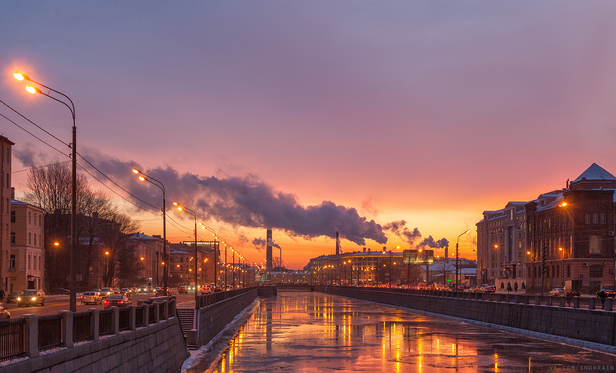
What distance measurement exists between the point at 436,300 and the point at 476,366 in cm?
3900

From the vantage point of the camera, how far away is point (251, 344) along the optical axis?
112ft

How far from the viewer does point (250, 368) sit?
962 inches

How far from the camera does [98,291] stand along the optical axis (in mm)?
77375

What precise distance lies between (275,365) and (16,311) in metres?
28.4

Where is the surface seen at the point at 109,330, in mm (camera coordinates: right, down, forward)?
(-5130, 3739, 16391)

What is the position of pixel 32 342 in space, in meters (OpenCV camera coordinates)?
(-4.93, 2.80, 11.32)

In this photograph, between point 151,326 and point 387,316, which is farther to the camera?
point 387,316

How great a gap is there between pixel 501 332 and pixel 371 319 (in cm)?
1603

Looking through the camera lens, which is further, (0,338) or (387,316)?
(387,316)

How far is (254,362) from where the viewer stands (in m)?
26.5

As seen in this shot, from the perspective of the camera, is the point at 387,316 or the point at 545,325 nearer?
the point at 545,325

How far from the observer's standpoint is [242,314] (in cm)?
6309

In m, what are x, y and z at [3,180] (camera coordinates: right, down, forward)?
(-36.28, -0.69, 75.44)

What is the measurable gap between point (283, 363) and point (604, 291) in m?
44.4

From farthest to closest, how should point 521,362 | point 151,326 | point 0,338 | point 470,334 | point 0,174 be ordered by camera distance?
point 0,174, point 470,334, point 521,362, point 151,326, point 0,338

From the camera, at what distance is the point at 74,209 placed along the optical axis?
24.2 m

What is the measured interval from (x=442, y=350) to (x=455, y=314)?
2594 cm

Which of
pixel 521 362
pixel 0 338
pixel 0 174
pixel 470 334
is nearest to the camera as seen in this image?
pixel 0 338

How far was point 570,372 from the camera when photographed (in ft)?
74.6

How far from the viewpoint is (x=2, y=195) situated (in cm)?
7481

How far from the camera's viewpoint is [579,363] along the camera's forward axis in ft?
82.6

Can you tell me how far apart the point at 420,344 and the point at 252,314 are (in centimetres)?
3334
